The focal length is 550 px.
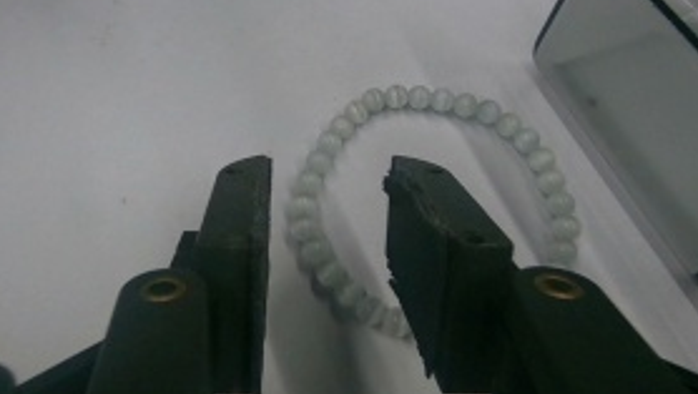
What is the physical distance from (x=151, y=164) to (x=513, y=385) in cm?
9.5

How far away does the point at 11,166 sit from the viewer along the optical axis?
12.5cm

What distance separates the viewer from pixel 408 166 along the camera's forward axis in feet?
0.310

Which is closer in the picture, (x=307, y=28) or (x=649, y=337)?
(x=649, y=337)

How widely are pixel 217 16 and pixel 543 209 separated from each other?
9.9cm

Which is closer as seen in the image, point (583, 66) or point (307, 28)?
point (583, 66)

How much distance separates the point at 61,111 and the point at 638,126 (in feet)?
0.443

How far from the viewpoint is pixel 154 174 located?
0.128 meters

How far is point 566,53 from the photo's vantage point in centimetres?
13.2

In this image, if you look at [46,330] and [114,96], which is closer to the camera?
[46,330]

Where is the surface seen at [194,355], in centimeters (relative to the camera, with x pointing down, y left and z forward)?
(1.7, 1.6, 5.7)

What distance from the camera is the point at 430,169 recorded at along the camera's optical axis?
9.4 centimetres

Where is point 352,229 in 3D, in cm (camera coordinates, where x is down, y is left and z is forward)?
(0.7, 0.0, 12.6)

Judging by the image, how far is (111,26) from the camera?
0.145 metres

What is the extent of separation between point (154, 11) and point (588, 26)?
0.111 meters

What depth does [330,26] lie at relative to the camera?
0.150 metres

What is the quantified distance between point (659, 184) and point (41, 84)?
0.151 m

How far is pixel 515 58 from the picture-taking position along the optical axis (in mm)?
149

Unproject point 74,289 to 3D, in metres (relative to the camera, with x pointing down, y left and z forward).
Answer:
(0.021, 0.061, 0.115)

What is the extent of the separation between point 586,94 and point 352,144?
56mm

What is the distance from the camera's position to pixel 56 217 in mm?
121
